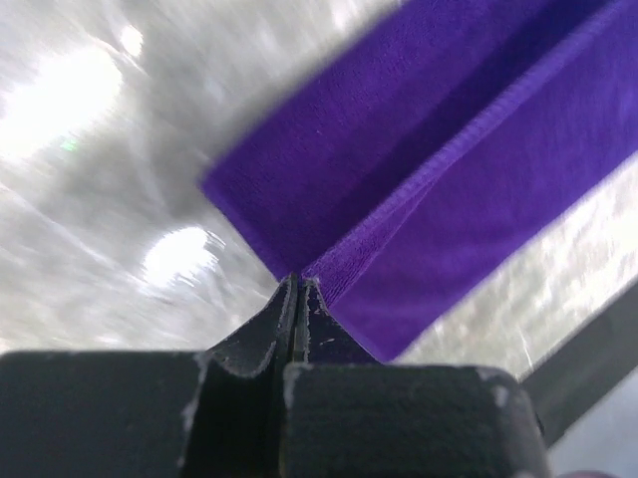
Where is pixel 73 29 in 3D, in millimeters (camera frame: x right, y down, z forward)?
(-92, -80, 146)

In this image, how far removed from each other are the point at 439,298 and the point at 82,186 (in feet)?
0.70

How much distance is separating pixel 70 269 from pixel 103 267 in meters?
0.01

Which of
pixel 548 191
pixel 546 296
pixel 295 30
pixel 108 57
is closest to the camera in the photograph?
pixel 108 57

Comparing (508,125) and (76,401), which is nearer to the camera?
(76,401)

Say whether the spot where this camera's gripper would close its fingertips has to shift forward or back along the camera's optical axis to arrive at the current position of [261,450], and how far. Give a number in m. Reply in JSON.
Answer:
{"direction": "back", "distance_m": 0.084}

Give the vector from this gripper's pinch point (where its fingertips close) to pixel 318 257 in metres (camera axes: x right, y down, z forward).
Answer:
(0.006, -0.010, 0.049)

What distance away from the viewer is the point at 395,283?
241 millimetres

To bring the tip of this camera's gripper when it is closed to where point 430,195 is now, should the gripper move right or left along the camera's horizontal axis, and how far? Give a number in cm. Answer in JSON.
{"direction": "right", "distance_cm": 7.1}

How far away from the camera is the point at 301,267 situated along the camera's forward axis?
7.81 inches

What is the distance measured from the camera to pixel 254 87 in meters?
0.18

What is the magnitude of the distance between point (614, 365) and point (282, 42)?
436mm

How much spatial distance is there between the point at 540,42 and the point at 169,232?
0.22 meters

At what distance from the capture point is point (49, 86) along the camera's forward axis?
14.9 centimetres

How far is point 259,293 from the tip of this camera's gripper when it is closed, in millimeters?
73

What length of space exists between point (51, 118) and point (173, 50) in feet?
0.18

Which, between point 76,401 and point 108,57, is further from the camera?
point 108,57

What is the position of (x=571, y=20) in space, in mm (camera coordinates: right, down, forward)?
(139, -121, 212)

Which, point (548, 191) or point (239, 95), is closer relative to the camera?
point (239, 95)

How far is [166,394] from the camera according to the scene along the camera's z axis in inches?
1.25

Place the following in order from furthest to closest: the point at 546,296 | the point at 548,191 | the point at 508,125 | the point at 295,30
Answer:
the point at 546,296, the point at 548,191, the point at 508,125, the point at 295,30

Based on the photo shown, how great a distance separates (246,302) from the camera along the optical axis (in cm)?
21.6

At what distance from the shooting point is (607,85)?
240 mm

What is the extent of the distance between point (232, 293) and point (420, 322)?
0.13 meters

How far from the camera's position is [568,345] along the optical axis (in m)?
0.35

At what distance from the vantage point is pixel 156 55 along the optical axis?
6.21 inches

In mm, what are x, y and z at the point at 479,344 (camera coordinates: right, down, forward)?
(128, 81, 305)
